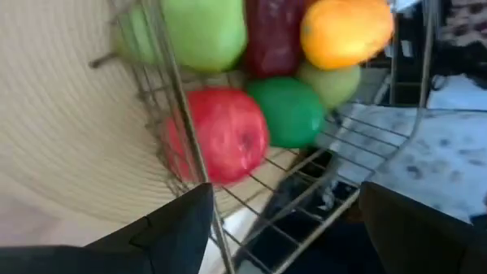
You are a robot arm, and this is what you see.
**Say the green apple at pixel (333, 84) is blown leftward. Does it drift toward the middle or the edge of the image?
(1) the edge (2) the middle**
(2)

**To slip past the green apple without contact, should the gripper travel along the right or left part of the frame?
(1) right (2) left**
(2)

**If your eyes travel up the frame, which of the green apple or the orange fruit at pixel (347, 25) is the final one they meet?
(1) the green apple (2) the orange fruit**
(2)

